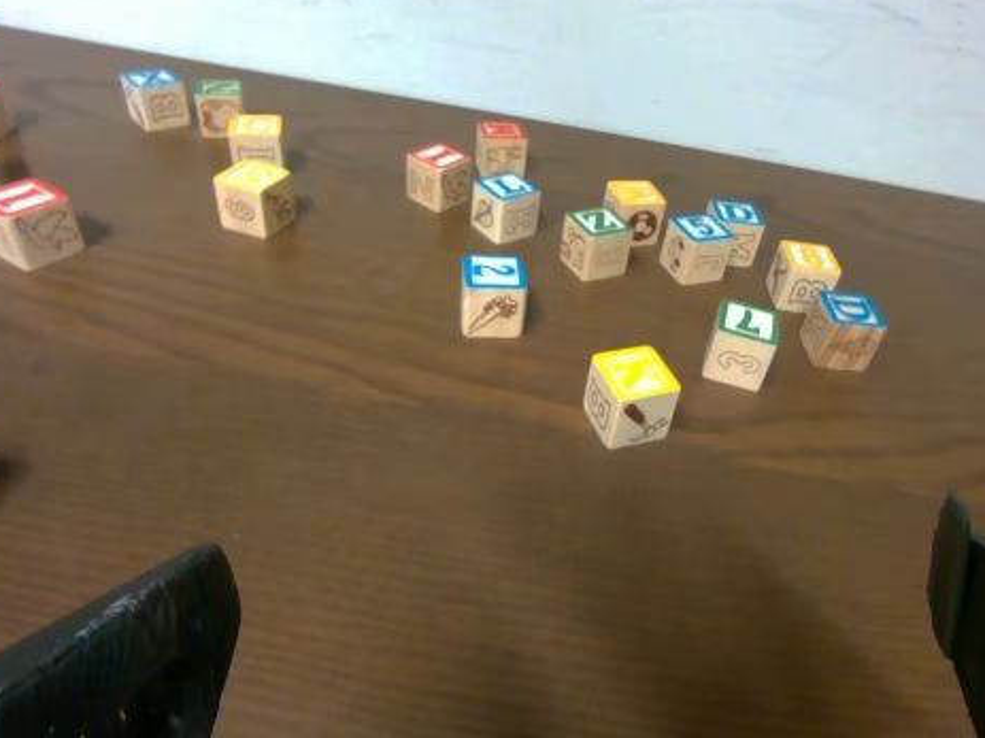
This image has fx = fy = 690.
- The gripper must shift which way to line up with the yellow-sided cube at 632,388, left or right?
- Right
- Looking down the gripper's axis, how far ahead of the tips is the yellow-sided cube at 632,388, in inches?
- 7.4 inches
